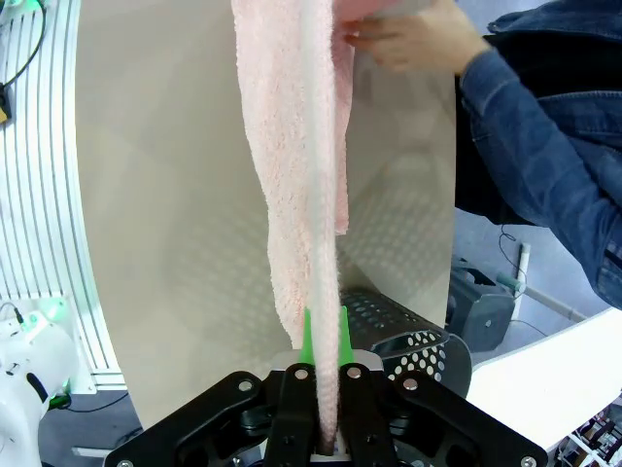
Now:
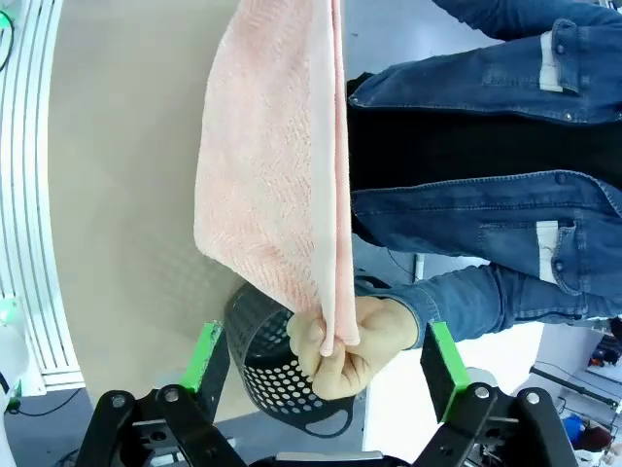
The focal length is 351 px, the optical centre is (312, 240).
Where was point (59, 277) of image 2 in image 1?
[97, 284]
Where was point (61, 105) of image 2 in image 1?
[88, 86]
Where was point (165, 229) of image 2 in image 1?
[221, 230]
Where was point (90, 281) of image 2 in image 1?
[132, 290]
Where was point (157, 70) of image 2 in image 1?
[204, 34]
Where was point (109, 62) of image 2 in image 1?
[142, 30]
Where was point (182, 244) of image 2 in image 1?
[242, 249]
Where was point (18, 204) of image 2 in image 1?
[61, 197]
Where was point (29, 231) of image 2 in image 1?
[74, 225]
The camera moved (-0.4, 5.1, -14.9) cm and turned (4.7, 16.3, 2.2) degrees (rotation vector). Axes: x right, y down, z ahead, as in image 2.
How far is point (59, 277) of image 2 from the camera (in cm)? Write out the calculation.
In image 1: (97, 284)
Lens distortion: too large to triangulate
Depth by eye ≈ 49.7 cm
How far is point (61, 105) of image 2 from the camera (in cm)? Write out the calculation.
In image 1: (88, 86)
Lens distortion: too large to triangulate
Depth by eye ≈ 45.3 cm
